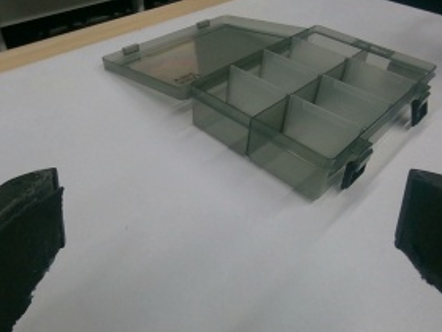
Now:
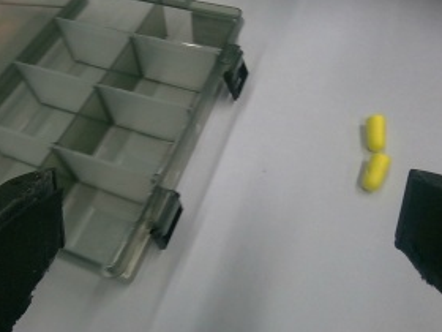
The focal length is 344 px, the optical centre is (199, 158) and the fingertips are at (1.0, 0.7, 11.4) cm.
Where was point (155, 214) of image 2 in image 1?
[357, 151]
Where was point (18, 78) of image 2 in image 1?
[258, 61]
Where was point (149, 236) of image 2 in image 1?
[344, 167]
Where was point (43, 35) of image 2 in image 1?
[280, 44]
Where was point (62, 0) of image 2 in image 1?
[286, 34]
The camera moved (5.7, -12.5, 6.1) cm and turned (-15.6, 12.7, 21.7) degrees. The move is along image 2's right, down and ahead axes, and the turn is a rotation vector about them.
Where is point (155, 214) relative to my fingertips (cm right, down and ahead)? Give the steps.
Same point in image 1: (357, 151)
Lens distortion: small
Without the rotation = (357, 151) rotated by (15.6, -12.7, -21.7) degrees = (249, 16)
Parallax in y = 16 - 214 = -198 px
Pixels from centre = 16 - 158 = -142 px
Depth = (focal length * move down - pixels from centre * move ahead) / parallax = (344 * (-12.5) - (-142) * 6.1) / (-198) = (-4300 - (-866.2)) / (-198) = -3433.8 / (-198) = 17.3 cm
Right of the camera = (x - centre x) * depth / focal length = (155 - 199) * 17.3 / 344 = -2.2 cm
Down from the camera = (y - centre y) * depth / focal length = (214 - 158) * 17.3 / 344 = 2.8 cm
Offset = (right, down, depth) - fingertips = (-2.2, 2.8, 17.3) - (1.0, 0.7, 11.4) = (-3.2, 2.1, 5.9) cm
Would closing now pinch that exact spot? no
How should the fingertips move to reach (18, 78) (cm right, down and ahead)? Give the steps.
Same point in image 1: (258, 61)
Lens distortion: small
Without the rotation = (258, 61) rotated by (15.6, -12.7, -21.7) degrees = (121, -52)
Parallax in y = -52 - 78 = -130 px
Pixels from centre = -52 - 158 = -210 px
Depth = (focal length * move down - pixels from centre * move ahead) / parallax = (344 * (-12.5) - (-210) * 6.1) / (-130) = (-4300 - (-1281)) / (-130) = -3019 / (-130) = 23.2 cm
Right of the camera = (x - centre x) * depth / focal length = (18 - 199) * 23.2 / 344 = -12.2 cm
Down from the camera = (y - centre y) * depth / focal length = (78 - 158) * 23.2 / 344 = -5.4 cm
Offset = (right, down, depth) - fingertips = (-12.2, -5.4, 23.2) - (1.0, 0.7, 11.4) = (-13.2, -6.1, 11.8) cm
Would closing now pinch that exact spot? no
